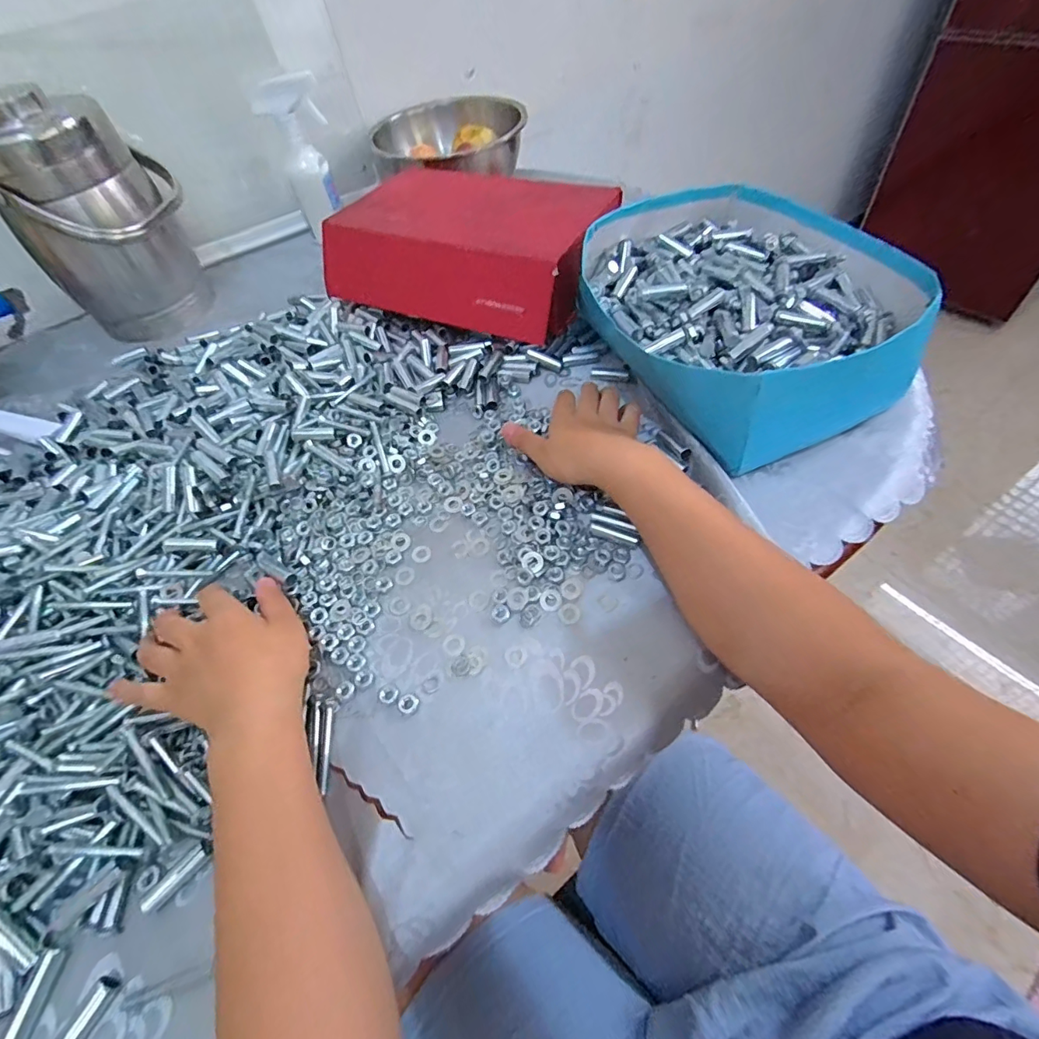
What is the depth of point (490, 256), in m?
0.540
